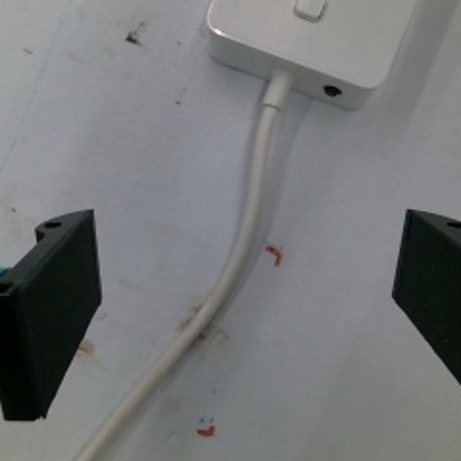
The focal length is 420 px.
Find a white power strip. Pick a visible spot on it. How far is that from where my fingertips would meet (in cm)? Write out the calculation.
Where the fingertips would meet: pixel (247, 258), depth ≈ 11.4 cm
White power strip: pixel (329, 41), depth ≈ 18.5 cm
Forward = object depth − fingertip depth = 18.5 − 11.4 = 7.1 cm
Right of the fingertips ≈ 4.3 cm
Down from the fingertips ≈ -9.2 cm
Distance = √(forward² + right² + down²) = √(7.1² + 4.3² + (-9.2)²) = 12.4 cm
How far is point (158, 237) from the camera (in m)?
0.216
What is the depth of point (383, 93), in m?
0.211
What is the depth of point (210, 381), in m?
0.211
